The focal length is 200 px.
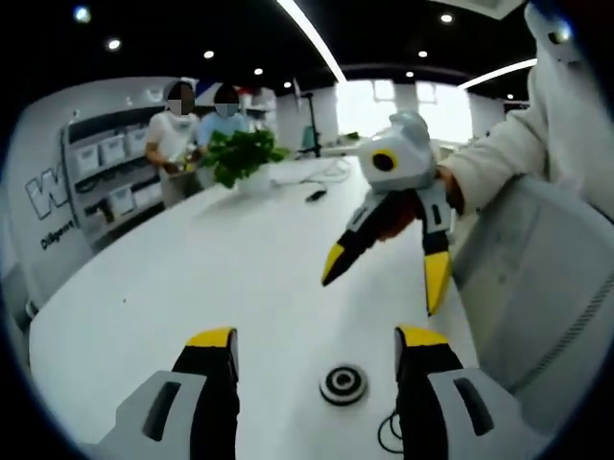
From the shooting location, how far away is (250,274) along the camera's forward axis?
1.119 ft

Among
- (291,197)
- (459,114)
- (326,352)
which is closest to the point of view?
(326,352)

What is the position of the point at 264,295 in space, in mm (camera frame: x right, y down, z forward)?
(-72, 89, 290)

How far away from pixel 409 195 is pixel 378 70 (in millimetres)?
5358

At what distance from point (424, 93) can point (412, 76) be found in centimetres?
52.8

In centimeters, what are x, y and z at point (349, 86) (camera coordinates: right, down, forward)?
(90.5, -365.9, 396.4)

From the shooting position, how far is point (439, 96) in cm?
336.7

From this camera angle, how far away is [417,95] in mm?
3570

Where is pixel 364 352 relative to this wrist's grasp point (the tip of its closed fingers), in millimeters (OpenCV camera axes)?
(52, 67, 74)

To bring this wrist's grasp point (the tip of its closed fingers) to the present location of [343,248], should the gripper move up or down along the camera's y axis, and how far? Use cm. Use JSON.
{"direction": "up", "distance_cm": 4.4}

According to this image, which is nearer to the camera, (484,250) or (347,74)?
(484,250)

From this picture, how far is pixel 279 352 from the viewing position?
0.201 metres

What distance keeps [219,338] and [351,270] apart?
0.258 metres

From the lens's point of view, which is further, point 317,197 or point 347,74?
point 347,74

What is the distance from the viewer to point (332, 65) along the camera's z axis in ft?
9.710

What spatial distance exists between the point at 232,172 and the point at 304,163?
3.103 ft

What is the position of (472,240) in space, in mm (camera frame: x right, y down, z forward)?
(256, 7, 254)

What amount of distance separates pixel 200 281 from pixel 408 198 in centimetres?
36.5

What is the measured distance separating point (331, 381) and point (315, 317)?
0.331ft

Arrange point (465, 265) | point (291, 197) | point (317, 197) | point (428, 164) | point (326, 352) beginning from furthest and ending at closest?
point (291, 197) > point (317, 197) > point (465, 265) > point (326, 352) > point (428, 164)

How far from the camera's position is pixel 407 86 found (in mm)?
3558

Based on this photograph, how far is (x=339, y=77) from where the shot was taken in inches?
140.11

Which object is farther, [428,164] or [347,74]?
[347,74]

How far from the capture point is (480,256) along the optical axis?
238 millimetres

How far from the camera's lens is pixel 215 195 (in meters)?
1.016

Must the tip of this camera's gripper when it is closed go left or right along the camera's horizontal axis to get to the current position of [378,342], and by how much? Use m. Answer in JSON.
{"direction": "right", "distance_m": 0.070}

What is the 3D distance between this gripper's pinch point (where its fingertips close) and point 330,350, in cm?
10.8
